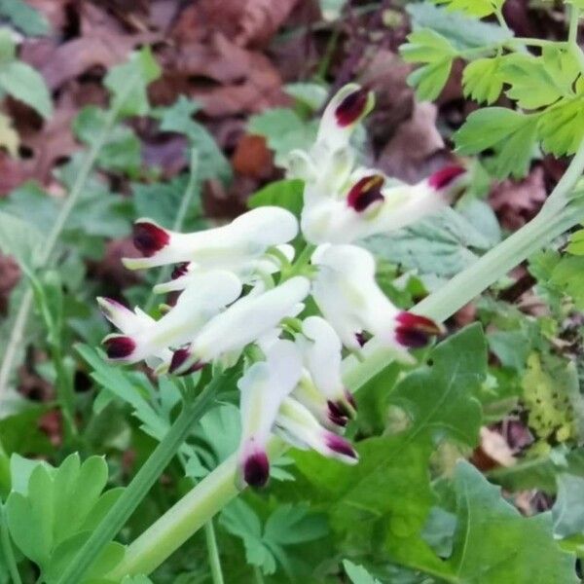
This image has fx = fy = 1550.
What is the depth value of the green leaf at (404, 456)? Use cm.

~13.3 cm

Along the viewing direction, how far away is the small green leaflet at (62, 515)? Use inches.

~4.5 in

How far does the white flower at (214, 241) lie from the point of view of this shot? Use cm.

~9.8 cm

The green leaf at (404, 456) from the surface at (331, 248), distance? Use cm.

~4.0 cm

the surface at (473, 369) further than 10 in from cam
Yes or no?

no

